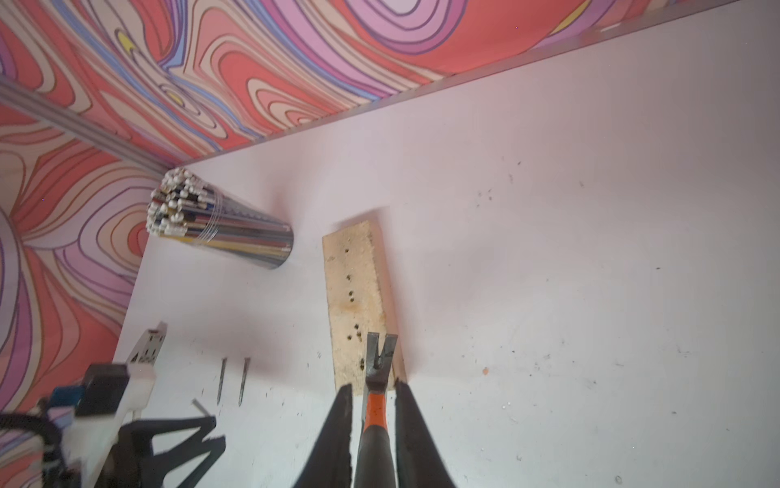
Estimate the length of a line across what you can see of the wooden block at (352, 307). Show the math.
Physical size ~ 8.7 cm
Edge pixels: (329, 310), (392, 304)
Apparent size = sqrt((392 - 329)**2 + (310 - 304)**2) = 63 px
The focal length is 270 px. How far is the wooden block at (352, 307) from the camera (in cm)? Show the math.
Depth = focal length * physical size / apparent size = 270 * 8.7 / 63 = 37.3 cm
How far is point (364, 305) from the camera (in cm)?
34.8
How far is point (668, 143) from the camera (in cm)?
29.1
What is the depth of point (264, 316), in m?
0.465
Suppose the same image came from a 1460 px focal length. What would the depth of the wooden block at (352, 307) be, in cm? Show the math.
Depth = focal length * physical size / apparent size = 1460 * 8.7 / 63 = 201.6 cm
